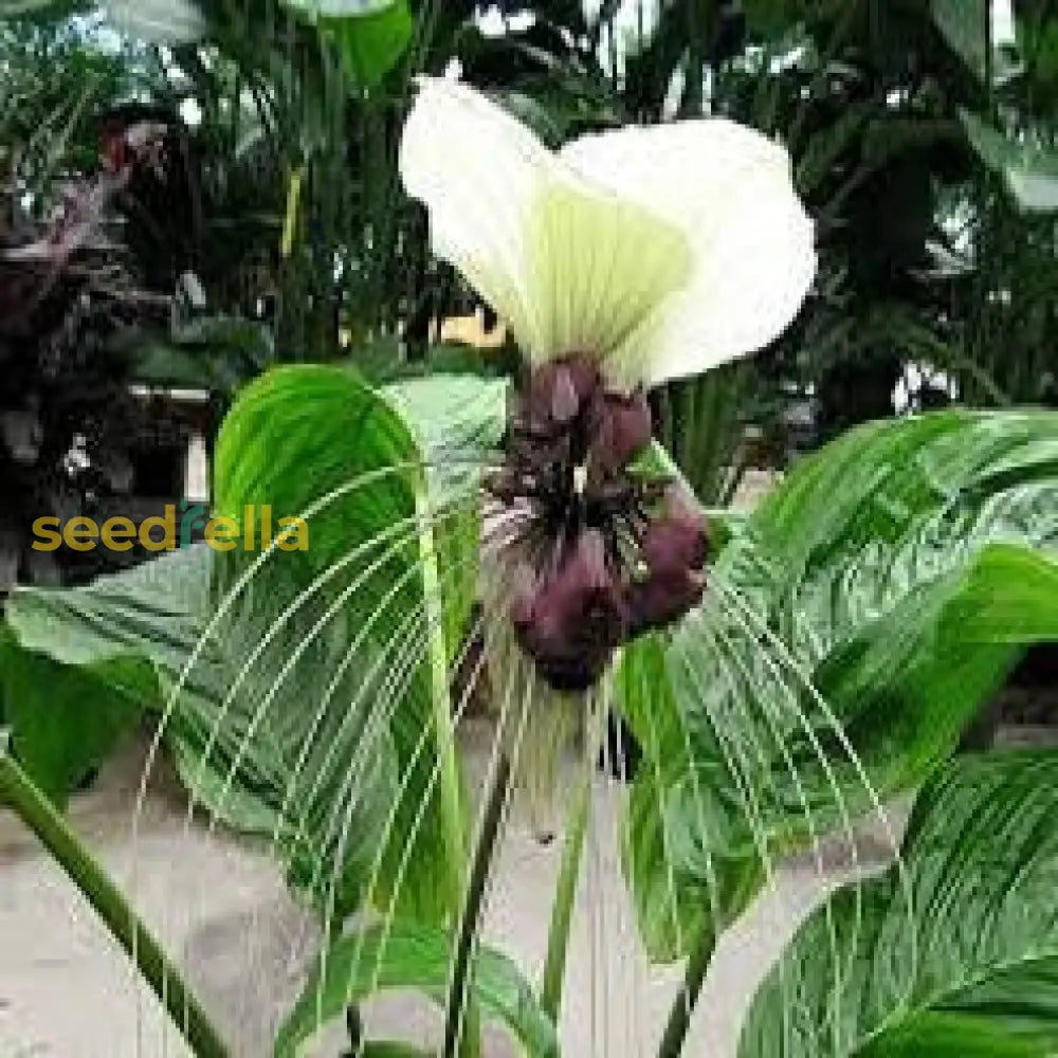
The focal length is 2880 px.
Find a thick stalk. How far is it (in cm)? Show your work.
Pixel: (572, 858)
Endpoints: (550, 1017), (607, 677)
Apparent size = √((607 − 550)² + (1017 − 677)²) = 345 px
Real size ≈ 20.0 cm
Depth = focal length × real size ÷ apparent size = 2880 × 20.0 ÷ 345 = 167.0 cm
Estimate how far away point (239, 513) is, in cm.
175.0
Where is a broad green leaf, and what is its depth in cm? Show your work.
Pixel: (351, 564)
Endpoints: (296, 369), (436, 919)
Apparent size = √((436 − 296)² + (919 − 369)²) = 568 px
Real size ≈ 34.3 cm
Depth = focal length × real size ÷ apparent size = 2880 × 34.3 ÷ 568 = 173.9 cm
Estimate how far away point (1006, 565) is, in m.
1.37
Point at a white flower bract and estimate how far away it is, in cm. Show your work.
Pixel: (613, 234)
Endpoints: (400, 167), (806, 291)
Apparent size = √((806 − 400)² + (291 − 167)²) = 425 px
Real size ≈ 17.8 cm
Depth = focal length × real size ÷ apparent size = 2880 × 17.8 ÷ 425 = 120.6 cm
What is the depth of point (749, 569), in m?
1.63
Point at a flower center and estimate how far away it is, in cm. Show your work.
Pixel: (588, 526)
Endpoints: (569, 358), (598, 678)
Apparent size = √((598 − 569)² + (678 − 358)²) = 321 px
Real size ≈ 13.6 cm
Depth = focal length × real size ÷ apparent size = 2880 × 13.6 ÷ 321 = 122.0 cm
